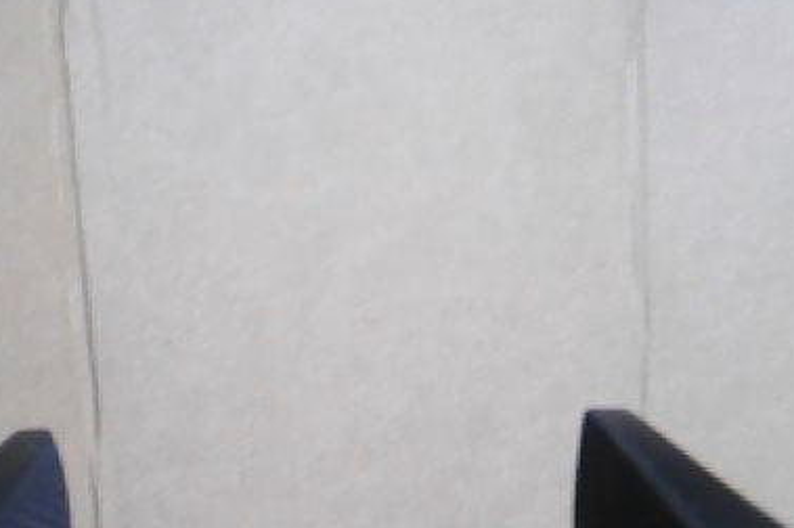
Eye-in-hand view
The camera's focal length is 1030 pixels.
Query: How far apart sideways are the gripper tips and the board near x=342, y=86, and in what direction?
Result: 0.8 cm right
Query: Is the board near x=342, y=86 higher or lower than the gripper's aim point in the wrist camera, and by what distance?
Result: 1.0 cm up
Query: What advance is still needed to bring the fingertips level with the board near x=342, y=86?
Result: approximately 16.6 cm
